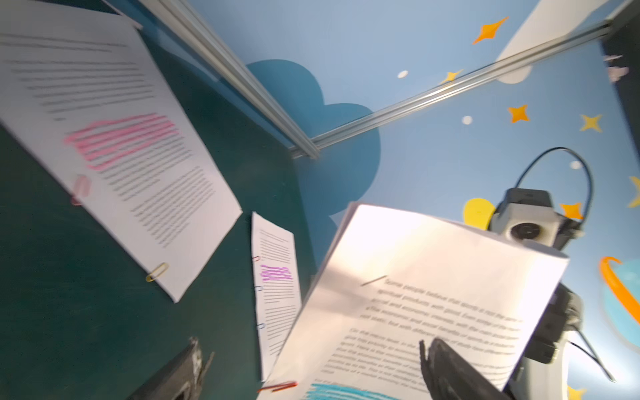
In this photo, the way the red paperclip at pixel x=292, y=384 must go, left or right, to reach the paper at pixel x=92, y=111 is left.
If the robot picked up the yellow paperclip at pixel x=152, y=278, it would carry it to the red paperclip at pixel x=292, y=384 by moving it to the right in the frame.
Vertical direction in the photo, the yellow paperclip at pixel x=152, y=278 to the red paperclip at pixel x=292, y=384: down.
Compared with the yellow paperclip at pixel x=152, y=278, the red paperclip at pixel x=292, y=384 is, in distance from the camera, closer.
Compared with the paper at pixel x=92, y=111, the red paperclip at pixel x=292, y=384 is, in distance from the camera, closer.
